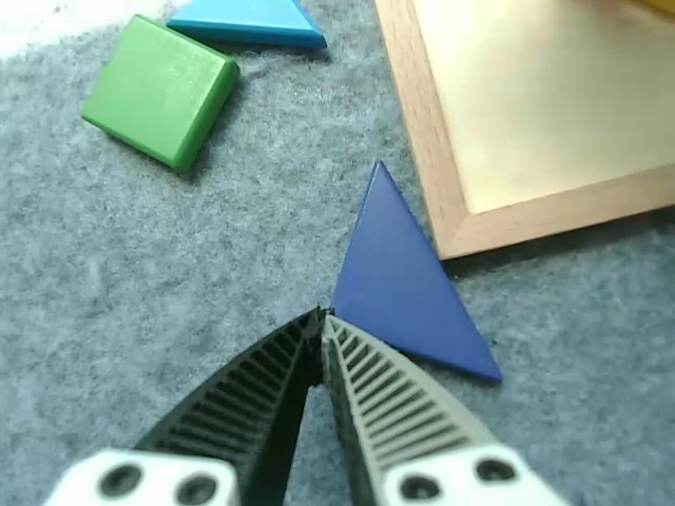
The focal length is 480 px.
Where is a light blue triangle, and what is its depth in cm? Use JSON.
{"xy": [253, 22], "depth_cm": 13.5}
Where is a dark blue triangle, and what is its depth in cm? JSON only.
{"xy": [406, 285], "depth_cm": 12.5}
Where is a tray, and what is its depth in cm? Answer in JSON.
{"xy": [417, 106], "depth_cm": 12.8}
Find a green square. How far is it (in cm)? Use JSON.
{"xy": [158, 89], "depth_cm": 13.6}
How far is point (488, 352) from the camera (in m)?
0.121
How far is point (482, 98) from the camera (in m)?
0.131
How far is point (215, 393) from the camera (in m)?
0.095
